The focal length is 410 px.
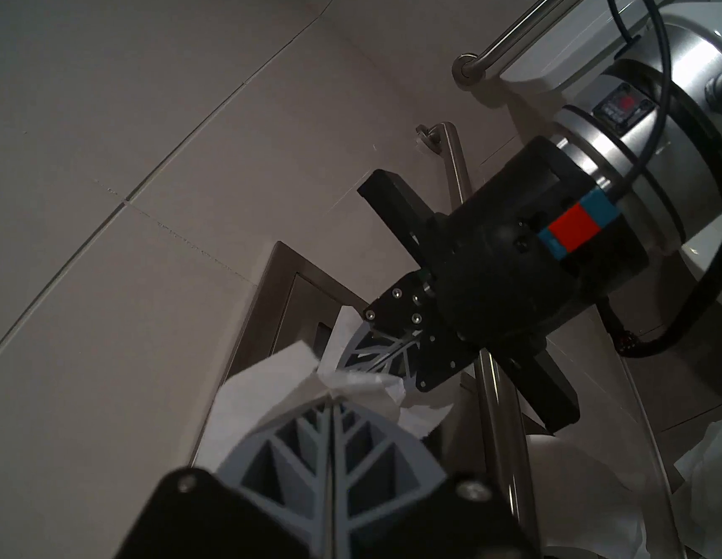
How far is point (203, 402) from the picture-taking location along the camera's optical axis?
0.246m

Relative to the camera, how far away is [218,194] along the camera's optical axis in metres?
0.362

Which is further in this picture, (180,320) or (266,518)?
(180,320)

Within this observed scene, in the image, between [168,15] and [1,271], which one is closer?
[1,271]

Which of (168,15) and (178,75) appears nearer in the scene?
(178,75)

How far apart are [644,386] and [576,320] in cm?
32.1

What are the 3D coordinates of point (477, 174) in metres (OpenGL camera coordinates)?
(0.321, 0.286, -1.115)

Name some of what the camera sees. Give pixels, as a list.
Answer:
- tissue (255, 394)

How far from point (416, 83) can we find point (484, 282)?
108.8 centimetres

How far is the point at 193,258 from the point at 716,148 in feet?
1.008

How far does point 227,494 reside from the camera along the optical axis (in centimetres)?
7.1

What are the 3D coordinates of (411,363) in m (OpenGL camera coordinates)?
(0.026, -0.042, -0.202)

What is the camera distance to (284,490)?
87mm

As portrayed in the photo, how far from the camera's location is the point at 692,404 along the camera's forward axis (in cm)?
94.8

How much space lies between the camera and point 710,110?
4.72 inches

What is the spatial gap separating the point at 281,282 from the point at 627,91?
0.273m

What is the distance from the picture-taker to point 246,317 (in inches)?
11.88

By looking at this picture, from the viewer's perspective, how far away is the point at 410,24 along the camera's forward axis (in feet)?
3.177
